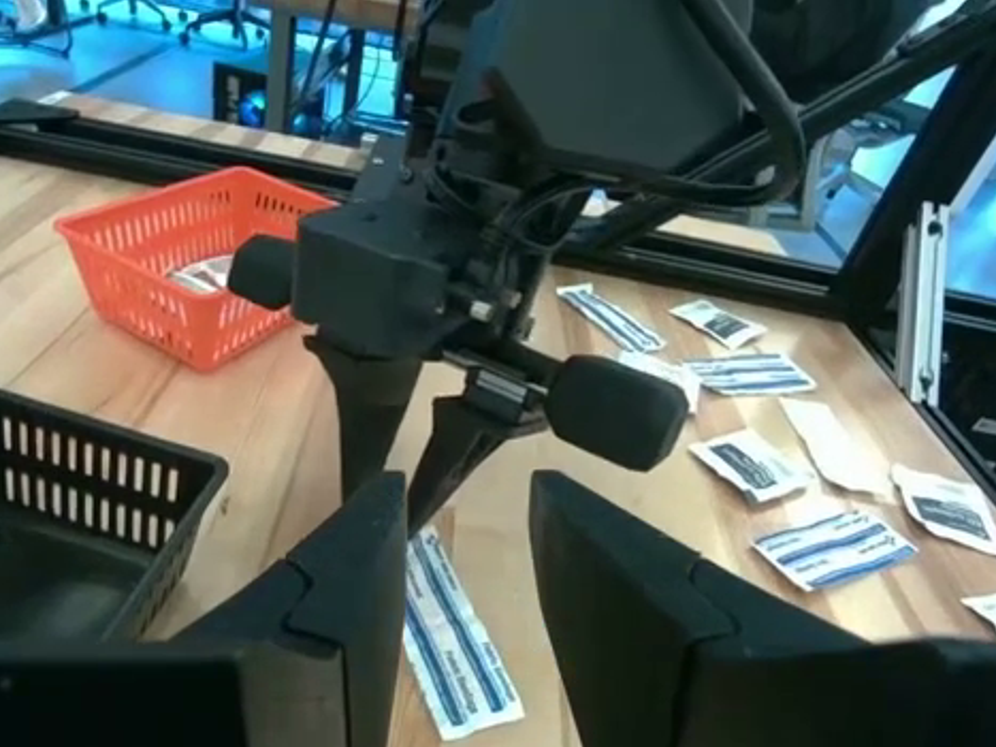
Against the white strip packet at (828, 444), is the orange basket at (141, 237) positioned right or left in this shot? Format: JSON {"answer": "left"}
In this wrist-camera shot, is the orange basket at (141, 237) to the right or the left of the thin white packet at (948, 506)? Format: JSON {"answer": "left"}
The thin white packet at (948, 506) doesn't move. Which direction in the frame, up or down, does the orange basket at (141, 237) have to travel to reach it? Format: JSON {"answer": "down"}
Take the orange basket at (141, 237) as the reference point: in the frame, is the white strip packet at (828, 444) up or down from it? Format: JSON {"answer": "down"}
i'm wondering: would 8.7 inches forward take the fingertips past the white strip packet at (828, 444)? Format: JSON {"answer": false}
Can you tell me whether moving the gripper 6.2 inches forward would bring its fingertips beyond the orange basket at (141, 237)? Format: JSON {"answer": false}
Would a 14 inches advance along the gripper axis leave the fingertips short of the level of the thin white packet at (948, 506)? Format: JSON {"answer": false}
